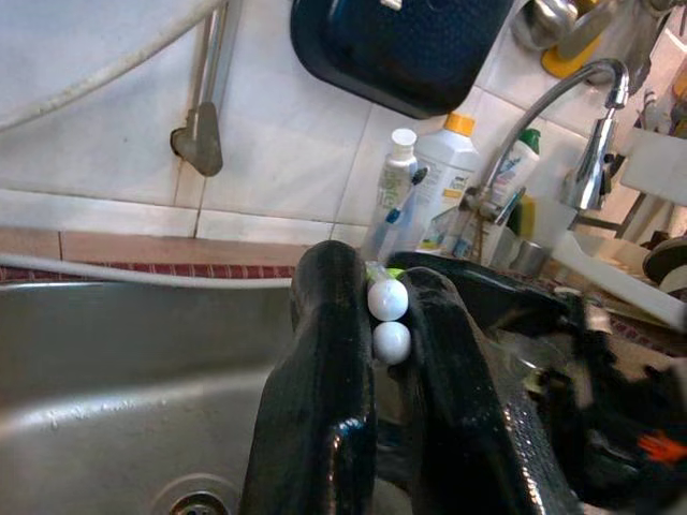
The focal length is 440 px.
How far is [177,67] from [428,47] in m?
0.275

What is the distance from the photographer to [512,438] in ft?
0.186

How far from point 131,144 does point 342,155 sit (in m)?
0.253

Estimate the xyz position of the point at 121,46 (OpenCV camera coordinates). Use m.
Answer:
(-0.198, -0.185, 0.379)

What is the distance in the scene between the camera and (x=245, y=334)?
0.494 m

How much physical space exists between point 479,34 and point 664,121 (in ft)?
1.862

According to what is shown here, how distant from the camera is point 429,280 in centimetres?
9.2

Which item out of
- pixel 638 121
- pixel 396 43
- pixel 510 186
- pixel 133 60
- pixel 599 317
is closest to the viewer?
pixel 599 317

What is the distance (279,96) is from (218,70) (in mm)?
74

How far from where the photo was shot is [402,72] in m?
0.500

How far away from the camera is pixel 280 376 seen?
6.7 cm

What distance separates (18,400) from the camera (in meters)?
0.377

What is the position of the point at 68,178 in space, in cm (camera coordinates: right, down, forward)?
(-26.2, -7.3, 40.4)

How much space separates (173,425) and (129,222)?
0.218 meters

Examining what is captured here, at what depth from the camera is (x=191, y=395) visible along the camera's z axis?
48.1 centimetres

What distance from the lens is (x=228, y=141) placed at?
0.473 metres

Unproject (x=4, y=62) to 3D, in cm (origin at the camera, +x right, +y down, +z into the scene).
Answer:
(-27.0, -15.3, 34.2)

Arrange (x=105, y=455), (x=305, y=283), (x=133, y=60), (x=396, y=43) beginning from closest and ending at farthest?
1. (x=305, y=283)
2. (x=133, y=60)
3. (x=105, y=455)
4. (x=396, y=43)

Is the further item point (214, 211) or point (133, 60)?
point (214, 211)

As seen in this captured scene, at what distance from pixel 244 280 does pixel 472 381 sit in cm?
41.4

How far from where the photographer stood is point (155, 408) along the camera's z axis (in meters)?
0.455

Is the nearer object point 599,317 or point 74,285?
point 599,317

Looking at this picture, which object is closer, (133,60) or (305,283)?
(305,283)
